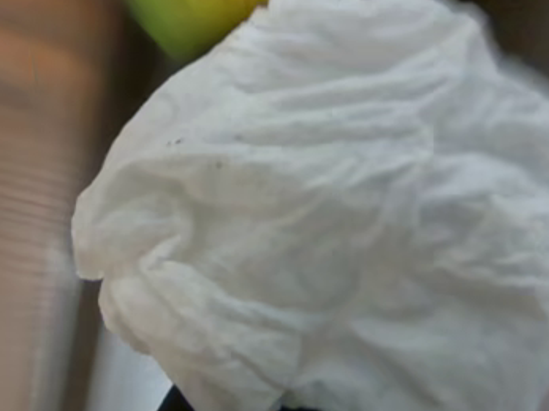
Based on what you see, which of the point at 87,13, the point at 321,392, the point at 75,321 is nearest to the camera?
the point at 321,392

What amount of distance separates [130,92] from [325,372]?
0.329ft

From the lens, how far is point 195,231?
0.260ft

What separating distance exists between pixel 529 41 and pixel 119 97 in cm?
11.7

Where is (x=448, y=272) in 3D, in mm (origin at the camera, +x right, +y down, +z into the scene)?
(26, 10, 80)

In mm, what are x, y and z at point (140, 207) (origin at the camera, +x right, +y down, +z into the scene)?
(-22, 0, 82)

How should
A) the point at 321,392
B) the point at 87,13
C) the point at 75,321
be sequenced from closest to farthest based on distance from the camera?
the point at 321,392 < the point at 87,13 < the point at 75,321

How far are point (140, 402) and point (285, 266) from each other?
0.114 meters

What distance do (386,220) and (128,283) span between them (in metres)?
0.040

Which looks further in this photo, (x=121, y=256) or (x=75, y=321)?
(x=75, y=321)

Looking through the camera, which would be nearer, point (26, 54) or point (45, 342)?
point (26, 54)

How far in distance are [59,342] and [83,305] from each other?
1.5 cm

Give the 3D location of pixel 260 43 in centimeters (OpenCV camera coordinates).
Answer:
(-0.3, -2.8, 8.6)

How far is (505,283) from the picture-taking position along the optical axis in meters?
0.080

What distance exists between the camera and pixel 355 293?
7.9 centimetres

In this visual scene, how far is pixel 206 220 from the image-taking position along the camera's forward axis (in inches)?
3.13

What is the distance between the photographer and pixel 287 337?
0.075 meters

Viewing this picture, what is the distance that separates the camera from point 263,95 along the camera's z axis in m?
0.084

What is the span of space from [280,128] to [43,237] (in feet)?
0.339

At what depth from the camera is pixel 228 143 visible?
8.0 cm

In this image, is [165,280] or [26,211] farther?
[26,211]

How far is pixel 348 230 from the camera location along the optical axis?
0.078 metres

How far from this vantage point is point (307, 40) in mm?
86
